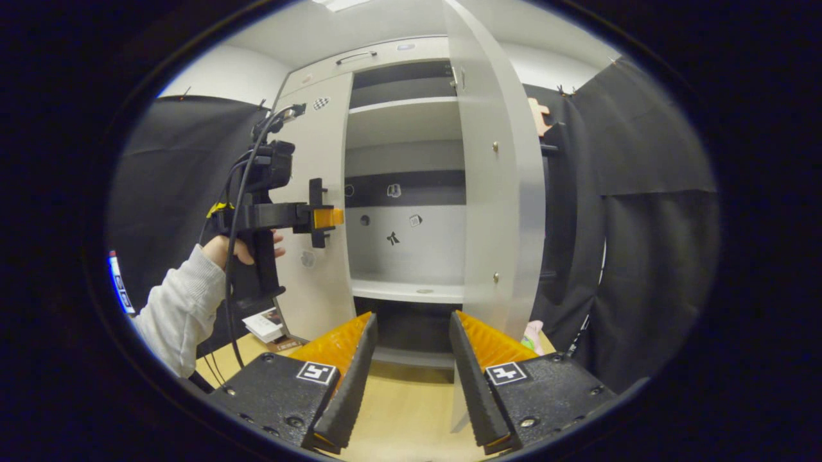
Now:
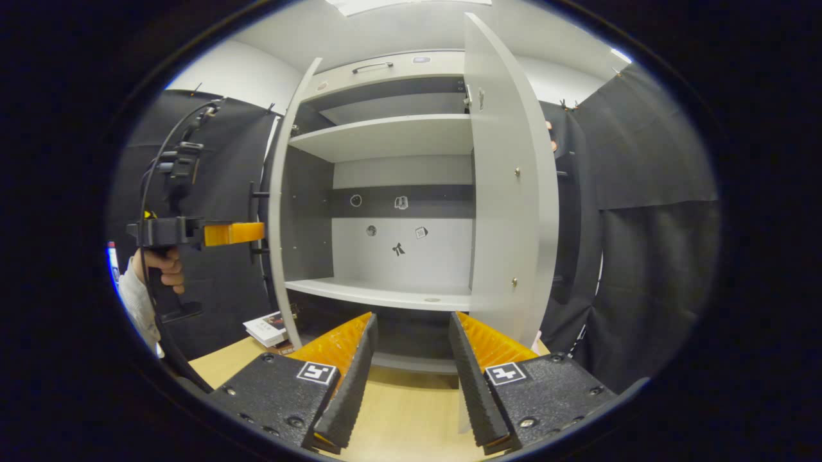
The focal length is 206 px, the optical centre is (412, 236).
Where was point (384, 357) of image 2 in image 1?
[381, 351]
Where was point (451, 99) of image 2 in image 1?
[438, 84]
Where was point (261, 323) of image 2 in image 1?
[260, 318]
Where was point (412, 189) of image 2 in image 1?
[405, 176]
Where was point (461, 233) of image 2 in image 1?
[455, 220]
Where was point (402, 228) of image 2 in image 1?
[396, 217]
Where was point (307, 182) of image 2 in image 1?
hidden
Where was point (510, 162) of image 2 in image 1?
[488, 137]
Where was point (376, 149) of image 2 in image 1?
[364, 137]
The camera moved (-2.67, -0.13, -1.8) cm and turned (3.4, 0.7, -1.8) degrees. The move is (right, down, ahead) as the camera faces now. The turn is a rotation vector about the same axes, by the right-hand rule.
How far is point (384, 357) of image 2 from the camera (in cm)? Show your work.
Same point in image 1: (381, 351)
Lens distortion: too large to triangulate
Depth ≈ 46.0 cm
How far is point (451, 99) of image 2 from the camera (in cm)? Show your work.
Same point in image 1: (438, 84)
Lens distortion: too large to triangulate
Depth ≈ 45.1 cm
